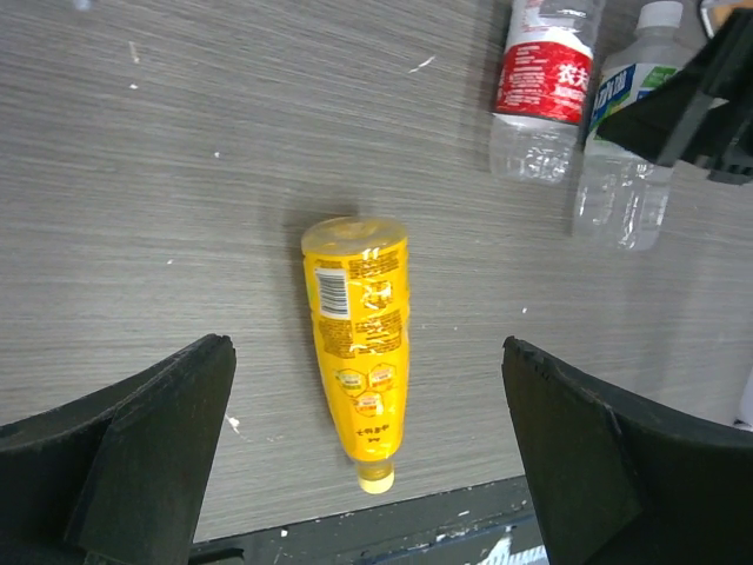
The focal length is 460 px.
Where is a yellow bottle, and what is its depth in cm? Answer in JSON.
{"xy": [354, 256], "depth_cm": 27.3}
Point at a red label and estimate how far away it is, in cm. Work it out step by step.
Location: (545, 73)
Edges: (502, 73), (587, 86)
Apparent size = sqrt((587 - 502)^2 + (86 - 73)^2) = 86 px
Physical size ≈ 6.0 cm
Distance from the camera = focal length * physical size / apparent size = 460 * 6.0 / 86 = 32.1 cm
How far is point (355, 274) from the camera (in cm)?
27.6
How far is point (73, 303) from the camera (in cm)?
27.0
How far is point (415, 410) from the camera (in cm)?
41.2
